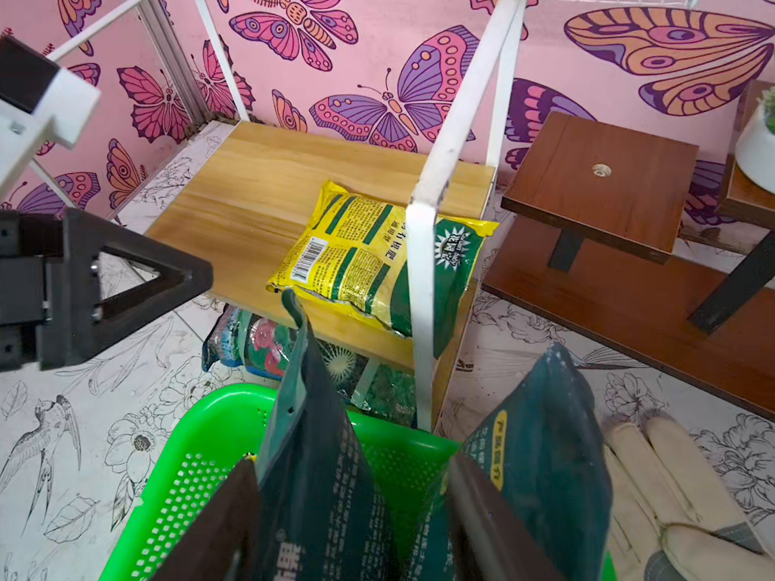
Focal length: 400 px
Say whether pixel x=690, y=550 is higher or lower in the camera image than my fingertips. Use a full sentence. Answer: Pixel x=690, y=550 is lower in the camera image.
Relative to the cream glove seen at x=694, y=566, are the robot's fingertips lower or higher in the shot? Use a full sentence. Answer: In the shot, the robot's fingertips appear higher than the cream glove seen at x=694, y=566.
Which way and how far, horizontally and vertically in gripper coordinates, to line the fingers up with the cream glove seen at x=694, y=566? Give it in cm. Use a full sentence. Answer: Aligning the claw with the cream glove seen at x=694, y=566 in the gripper's own frame takes 28.3 cm right and 27.9 cm down.
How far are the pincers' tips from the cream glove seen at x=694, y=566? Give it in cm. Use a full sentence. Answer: The gap from the gripper tips to the cream glove seen at x=694, y=566 is around 41.8 cm.
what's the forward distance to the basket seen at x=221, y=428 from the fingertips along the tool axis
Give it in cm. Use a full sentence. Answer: The gripper's remaining advance to be level with the basket seen at x=221, y=428 is 22.3 cm.
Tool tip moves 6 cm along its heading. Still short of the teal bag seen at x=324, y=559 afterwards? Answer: Nope
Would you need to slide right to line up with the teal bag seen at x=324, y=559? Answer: Nope
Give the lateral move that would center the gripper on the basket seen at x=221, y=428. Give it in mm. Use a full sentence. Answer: The lateral move that lines the hand up with the basket seen at x=221, y=428 is 138 mm left.
